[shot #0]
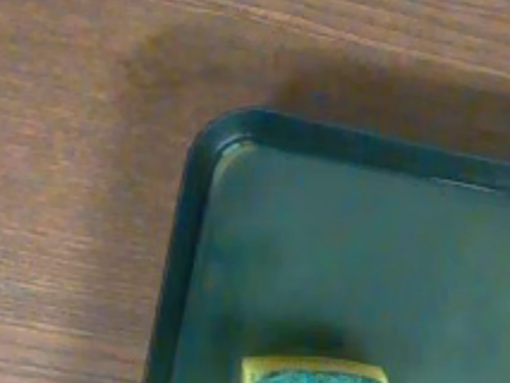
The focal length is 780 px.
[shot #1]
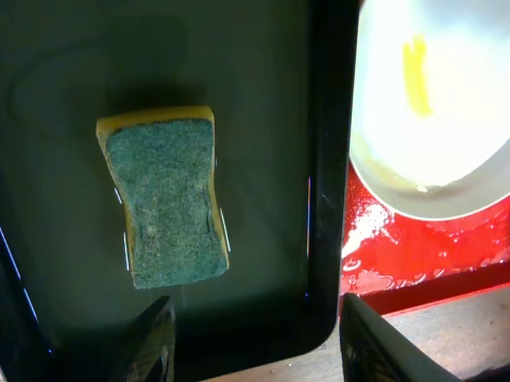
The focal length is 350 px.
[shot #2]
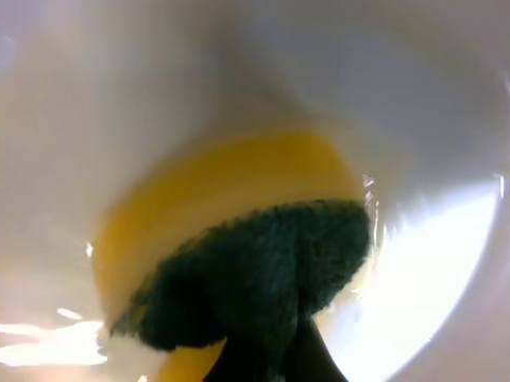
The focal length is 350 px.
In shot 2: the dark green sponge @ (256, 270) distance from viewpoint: 3.2 inches
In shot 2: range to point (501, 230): 4.2 inches
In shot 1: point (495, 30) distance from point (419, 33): 2.2 inches
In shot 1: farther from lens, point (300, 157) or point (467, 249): point (467, 249)
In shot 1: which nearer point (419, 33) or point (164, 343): point (164, 343)
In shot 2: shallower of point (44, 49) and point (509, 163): point (44, 49)
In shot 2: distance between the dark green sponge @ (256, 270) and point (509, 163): 3.2 inches
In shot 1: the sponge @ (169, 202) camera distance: 6.9 inches
